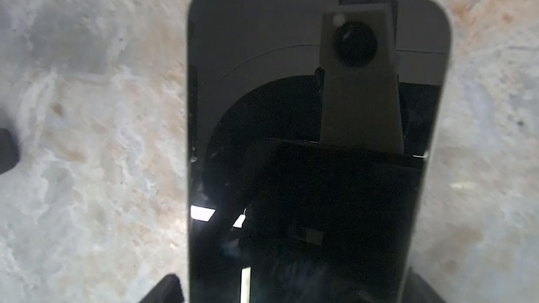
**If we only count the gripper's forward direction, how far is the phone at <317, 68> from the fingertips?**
2.0 cm.

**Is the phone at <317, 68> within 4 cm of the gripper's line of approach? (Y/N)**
N.

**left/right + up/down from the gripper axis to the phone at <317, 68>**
0.9 cm right, 6.4 cm up.

